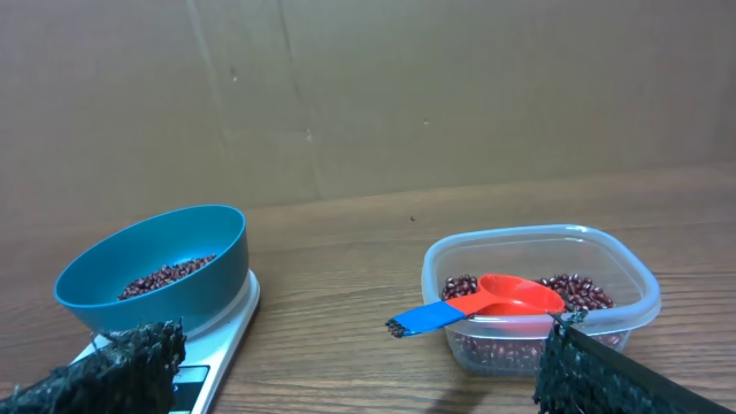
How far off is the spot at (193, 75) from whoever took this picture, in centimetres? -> approx. 59.2cm
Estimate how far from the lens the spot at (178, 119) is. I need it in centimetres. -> approx. 62.5cm
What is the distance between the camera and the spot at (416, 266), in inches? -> approx. 17.2in
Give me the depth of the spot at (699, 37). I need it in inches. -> approx. 19.6in
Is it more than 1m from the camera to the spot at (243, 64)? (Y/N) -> N
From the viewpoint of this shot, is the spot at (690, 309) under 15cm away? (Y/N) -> N
